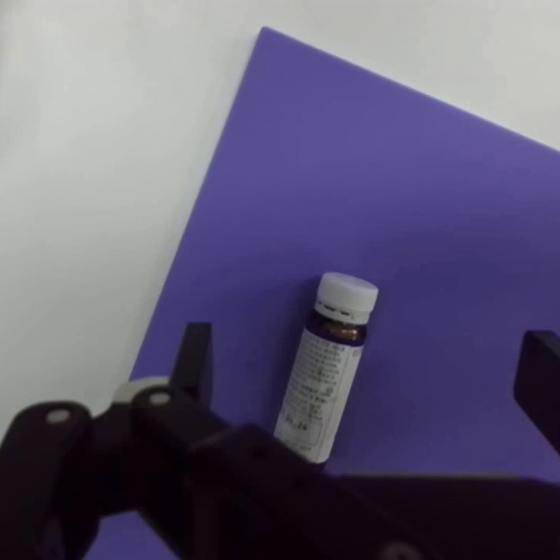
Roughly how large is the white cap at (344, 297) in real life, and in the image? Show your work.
Real size ≈ 2.1 cm
Edges: (318, 291), (373, 305)
Size in the image = sqrt((373 - 318)^2 + (305 - 291)^2) = 57 px
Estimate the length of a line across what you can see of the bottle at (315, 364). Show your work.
Real size ≈ 2.3 cm
Edges: (295, 359), (353, 375)
Size in the image = sqrt((353 - 295)^2 + (375 - 359)^2) = 60 px
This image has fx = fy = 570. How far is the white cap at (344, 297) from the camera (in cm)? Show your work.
Distance from the camera = focal length * real size / size in the image = 570 * 2.1 / 57 = 21.0 cm
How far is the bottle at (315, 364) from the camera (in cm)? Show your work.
Distance from the camera = focal length * real size / size in the image = 570 * 2.3 / 60 = 21.9 cm
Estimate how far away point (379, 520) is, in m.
0.07
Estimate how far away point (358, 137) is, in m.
0.22
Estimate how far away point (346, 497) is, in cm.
7.9
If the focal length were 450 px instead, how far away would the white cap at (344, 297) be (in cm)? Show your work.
Distance from the camera = focal length * real size / size in the image = 450 * 2.1 / 57 = 16.6 cm
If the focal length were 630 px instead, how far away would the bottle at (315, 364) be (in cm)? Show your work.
Distance from the camera = focal length * real size / size in the image = 630 * 2.3 / 60 = 24.1 cm
